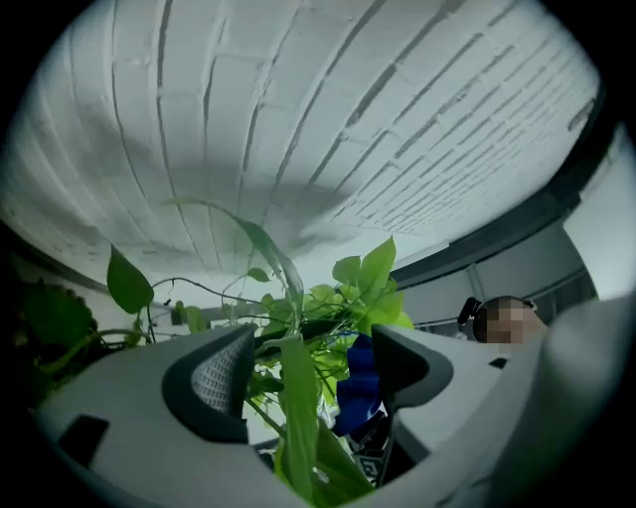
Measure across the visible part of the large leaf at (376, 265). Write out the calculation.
Real span ≈ 19.0 cm
Edges: (365, 302), (384, 242)
Apparent span = sqrt((384 - 365)^2 + (302 - 242)^2) = 63 px
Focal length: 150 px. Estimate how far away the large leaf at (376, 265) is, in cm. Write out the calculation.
Distance = focal length * real span / apparent span = 150 * 19.0 / 63 = 45.2 cm
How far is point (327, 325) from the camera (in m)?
0.53
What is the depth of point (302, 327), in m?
0.49
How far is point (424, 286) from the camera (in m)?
1.82
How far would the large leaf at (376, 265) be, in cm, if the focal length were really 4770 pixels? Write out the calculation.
Distance = focal length * real span / apparent span = 4770 * 19.0 / 63 = 1438.6 cm
